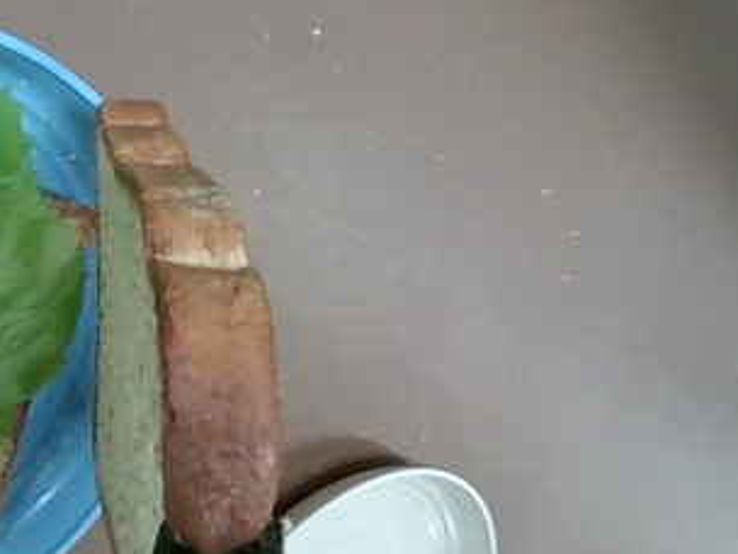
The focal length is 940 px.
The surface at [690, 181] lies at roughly 58.7 centimetres from the camera.
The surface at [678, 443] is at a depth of 70.1 centimetres.
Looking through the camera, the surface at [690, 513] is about 76.3 centimetres away.
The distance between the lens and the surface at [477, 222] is 45.6 centimetres.
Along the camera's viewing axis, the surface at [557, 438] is 58.0 centimetres out.
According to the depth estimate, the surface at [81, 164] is 28.8 centimetres from the camera.
